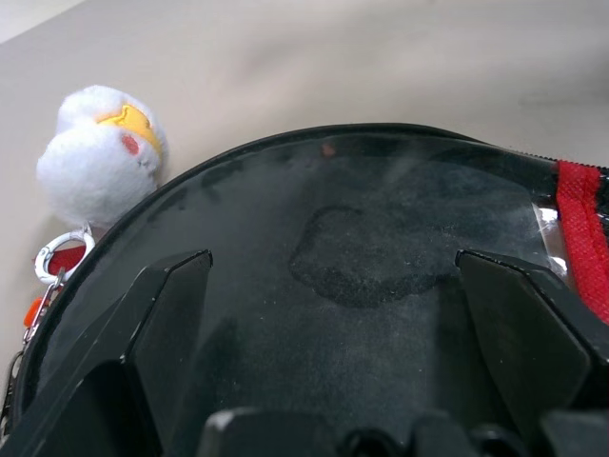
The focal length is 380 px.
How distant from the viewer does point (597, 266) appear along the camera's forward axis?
10.2 cm

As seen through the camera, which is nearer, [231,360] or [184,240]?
[231,360]

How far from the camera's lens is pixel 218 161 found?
0.160 meters

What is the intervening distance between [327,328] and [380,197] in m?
0.052

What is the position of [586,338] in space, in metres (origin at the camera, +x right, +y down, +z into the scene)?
(0.046, 0.017, 0.060)

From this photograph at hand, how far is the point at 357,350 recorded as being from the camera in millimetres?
100

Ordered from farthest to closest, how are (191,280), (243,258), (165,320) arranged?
(243,258)
(191,280)
(165,320)

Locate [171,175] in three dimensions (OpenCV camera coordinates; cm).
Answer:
(-6.5, -2.9, 18.2)

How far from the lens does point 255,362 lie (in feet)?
0.336

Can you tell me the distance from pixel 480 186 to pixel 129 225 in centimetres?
13.2

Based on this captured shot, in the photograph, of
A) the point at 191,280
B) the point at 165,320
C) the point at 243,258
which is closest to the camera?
the point at 165,320

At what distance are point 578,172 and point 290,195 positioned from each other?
3.71 inches

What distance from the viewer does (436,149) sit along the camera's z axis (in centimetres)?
13.8

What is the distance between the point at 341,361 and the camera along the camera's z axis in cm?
9.9

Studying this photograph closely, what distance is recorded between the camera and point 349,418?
0.091 m

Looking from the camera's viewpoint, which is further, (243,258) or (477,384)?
(243,258)

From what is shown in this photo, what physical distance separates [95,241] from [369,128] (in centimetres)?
12.6

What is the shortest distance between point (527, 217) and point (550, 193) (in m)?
0.013

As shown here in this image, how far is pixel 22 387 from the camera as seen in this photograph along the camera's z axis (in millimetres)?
108

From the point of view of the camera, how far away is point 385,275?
0.112 meters

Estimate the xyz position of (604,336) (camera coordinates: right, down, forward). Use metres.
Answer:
(0.050, 0.017, 0.061)

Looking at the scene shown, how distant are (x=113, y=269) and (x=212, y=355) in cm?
5.5

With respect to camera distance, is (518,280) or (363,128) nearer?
(518,280)
